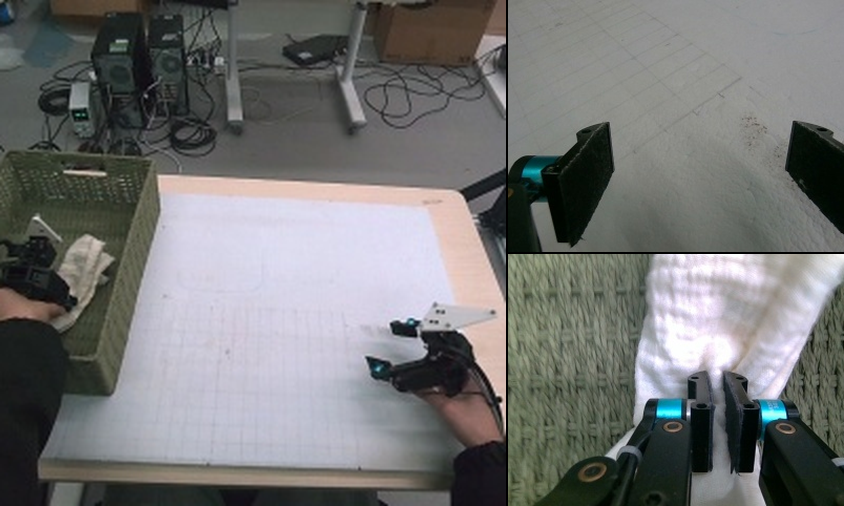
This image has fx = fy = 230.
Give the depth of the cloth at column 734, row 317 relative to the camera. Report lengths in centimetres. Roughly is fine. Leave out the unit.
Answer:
12
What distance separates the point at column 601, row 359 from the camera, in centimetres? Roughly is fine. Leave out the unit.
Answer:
12
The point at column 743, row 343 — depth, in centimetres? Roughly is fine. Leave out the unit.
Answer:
10
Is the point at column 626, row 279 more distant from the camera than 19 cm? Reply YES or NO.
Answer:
NO
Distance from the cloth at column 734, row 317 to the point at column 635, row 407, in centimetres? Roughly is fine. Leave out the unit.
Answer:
7
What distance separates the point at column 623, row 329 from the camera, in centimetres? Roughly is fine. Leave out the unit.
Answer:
12
